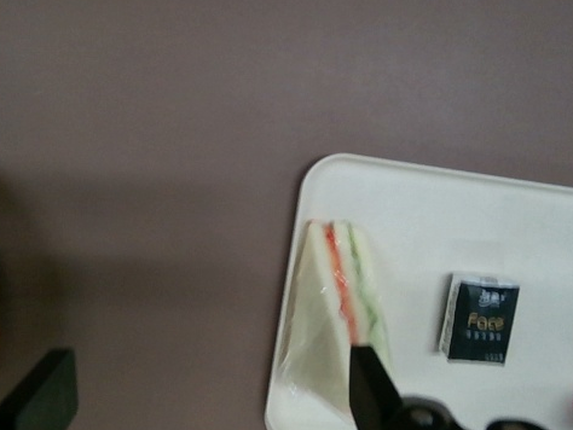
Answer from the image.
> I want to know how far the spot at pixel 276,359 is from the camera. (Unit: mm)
approx. 422 mm
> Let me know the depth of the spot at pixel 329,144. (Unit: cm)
approx. 39.4 cm
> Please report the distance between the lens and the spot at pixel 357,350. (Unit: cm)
approx. 14.4 cm
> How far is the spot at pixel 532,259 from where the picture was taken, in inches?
approx. 17.0 in
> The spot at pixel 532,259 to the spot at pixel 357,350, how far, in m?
approx. 0.352 m
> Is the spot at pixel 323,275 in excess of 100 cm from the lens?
no
